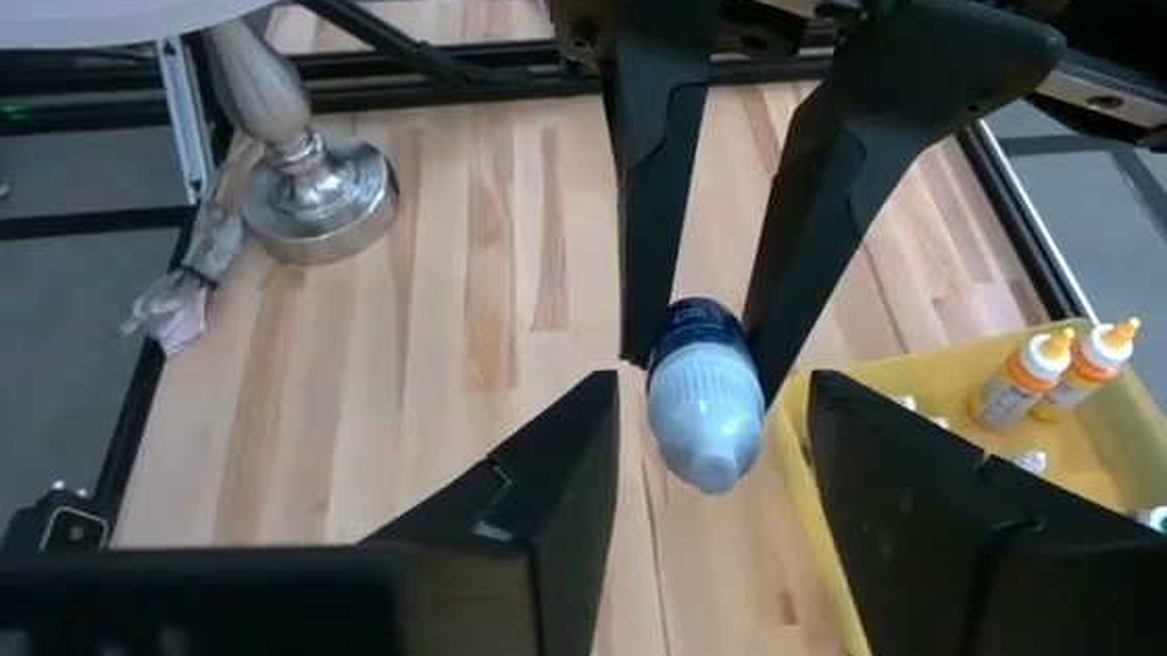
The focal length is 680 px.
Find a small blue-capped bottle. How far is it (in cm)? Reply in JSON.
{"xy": [705, 396], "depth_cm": 9.7}
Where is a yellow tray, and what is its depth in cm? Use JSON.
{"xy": [1118, 455], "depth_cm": 50.1}
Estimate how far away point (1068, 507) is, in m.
0.066
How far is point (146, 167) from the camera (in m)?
1.731
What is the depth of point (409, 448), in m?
0.496
